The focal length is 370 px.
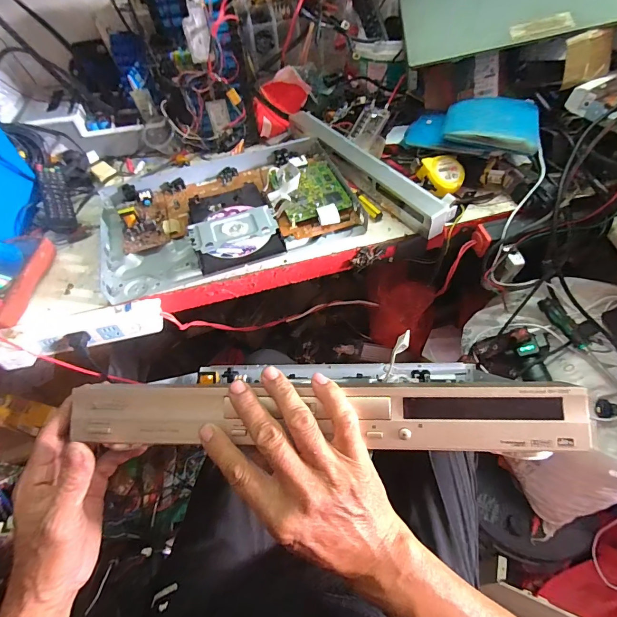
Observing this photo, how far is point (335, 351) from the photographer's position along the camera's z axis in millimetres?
861

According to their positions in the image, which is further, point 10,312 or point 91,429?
point 10,312

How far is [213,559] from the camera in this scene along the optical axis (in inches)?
17.28

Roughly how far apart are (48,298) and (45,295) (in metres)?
0.02

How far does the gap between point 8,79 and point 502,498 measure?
4.124 feet

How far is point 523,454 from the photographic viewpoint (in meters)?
0.29

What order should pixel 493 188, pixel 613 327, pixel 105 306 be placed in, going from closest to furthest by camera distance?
pixel 105 306 → pixel 493 188 → pixel 613 327

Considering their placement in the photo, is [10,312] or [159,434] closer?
[159,434]

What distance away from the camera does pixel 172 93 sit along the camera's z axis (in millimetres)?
694

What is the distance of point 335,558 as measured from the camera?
0.27 metres

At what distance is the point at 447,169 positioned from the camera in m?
0.61

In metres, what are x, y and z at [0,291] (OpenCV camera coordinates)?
(-0.442, -0.024, 0.529)

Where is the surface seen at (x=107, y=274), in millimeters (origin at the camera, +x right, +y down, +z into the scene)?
(-311, -53, 570)

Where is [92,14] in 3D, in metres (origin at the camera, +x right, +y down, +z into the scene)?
(-0.420, -0.570, 0.715)

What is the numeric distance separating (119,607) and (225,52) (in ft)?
3.18

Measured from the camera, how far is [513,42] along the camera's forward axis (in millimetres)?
593

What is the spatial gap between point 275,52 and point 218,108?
0.671ft

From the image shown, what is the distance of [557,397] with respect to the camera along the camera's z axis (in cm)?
27.4

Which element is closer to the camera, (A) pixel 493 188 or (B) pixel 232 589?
(B) pixel 232 589

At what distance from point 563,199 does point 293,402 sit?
56.0 cm

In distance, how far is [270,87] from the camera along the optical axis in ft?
2.51

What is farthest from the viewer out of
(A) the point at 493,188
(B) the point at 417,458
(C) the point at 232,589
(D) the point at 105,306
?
(A) the point at 493,188

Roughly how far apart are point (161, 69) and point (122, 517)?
841mm
